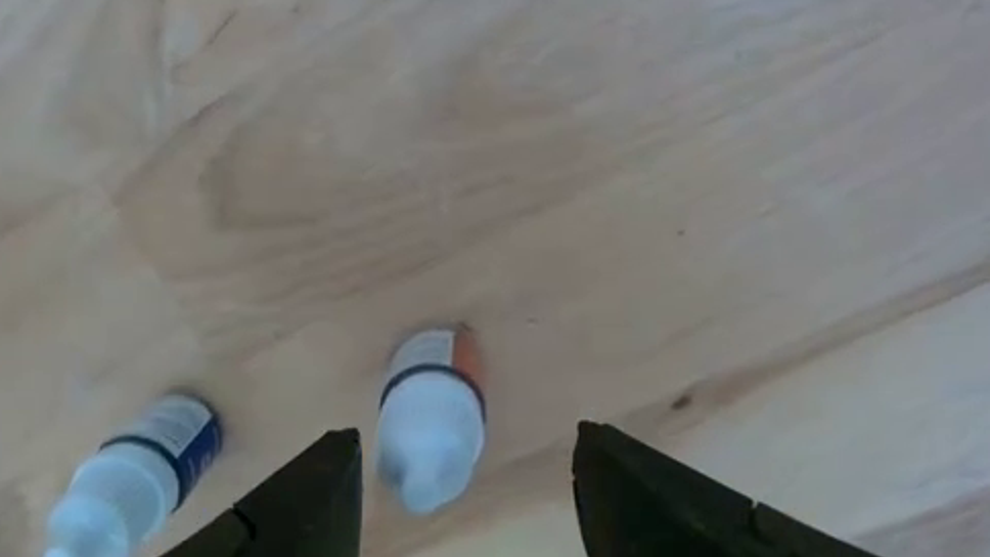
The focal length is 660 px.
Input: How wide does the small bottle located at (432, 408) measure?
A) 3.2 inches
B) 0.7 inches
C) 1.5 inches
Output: B)
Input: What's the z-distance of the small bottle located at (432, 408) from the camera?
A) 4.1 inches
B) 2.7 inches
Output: A)
